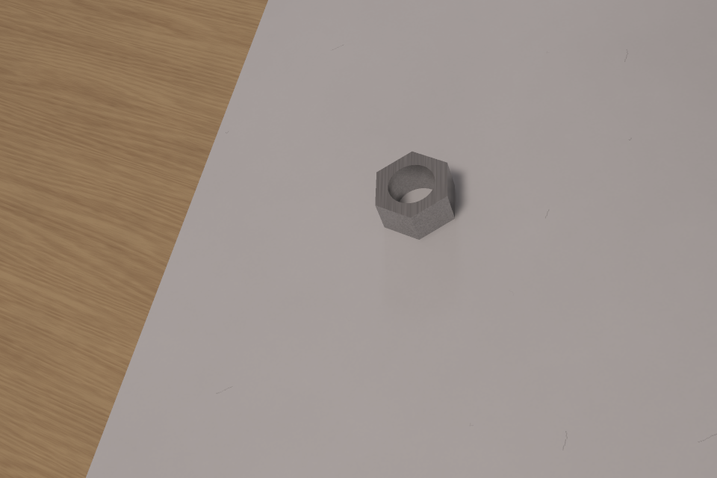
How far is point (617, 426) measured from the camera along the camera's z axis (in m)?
0.273

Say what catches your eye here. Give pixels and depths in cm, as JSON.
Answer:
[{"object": "nut", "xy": [409, 180], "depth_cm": 32.5}]

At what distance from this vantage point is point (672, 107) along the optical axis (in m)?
0.321

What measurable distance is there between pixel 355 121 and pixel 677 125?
90mm

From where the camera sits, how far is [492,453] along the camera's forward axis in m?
0.277

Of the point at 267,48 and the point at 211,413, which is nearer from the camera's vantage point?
the point at 211,413

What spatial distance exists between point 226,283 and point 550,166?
0.092 meters

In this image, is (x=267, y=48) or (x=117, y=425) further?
(x=267, y=48)

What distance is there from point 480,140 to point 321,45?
6.8 cm

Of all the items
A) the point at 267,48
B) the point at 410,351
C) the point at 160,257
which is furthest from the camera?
the point at 160,257

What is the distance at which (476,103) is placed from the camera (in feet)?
1.117

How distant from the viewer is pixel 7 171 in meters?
0.785

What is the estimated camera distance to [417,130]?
0.340m

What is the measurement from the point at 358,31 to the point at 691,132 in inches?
4.29

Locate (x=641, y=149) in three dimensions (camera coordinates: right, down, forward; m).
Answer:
(0.074, -0.023, 0.316)

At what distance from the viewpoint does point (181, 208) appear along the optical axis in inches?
28.57

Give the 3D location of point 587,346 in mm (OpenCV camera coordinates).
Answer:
(54, 26, 286)

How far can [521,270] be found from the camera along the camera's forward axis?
0.997ft
